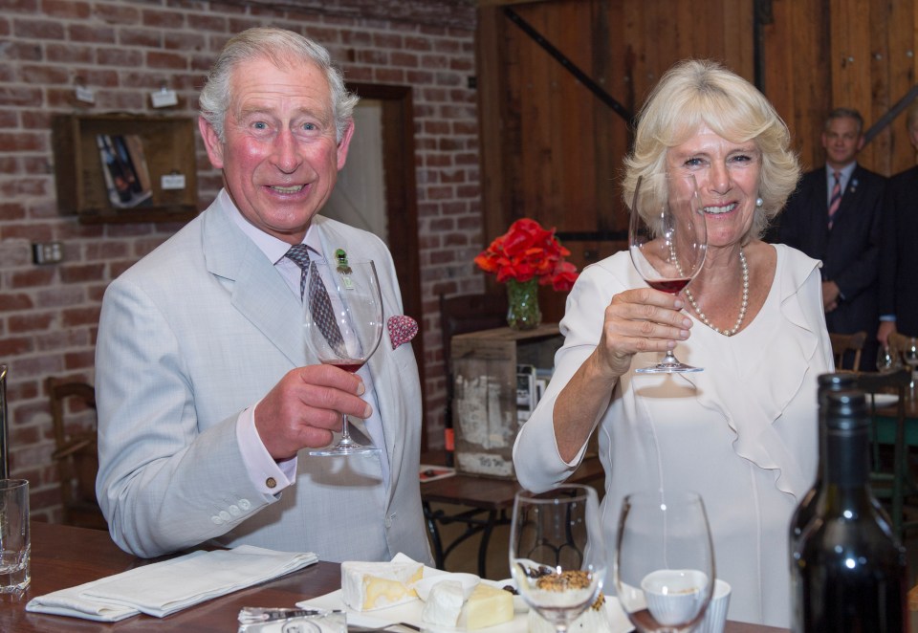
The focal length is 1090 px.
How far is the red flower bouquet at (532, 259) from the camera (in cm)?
335.0
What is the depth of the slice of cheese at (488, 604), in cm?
125.3
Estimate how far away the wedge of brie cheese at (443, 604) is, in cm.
125.9
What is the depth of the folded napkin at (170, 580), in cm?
145.8
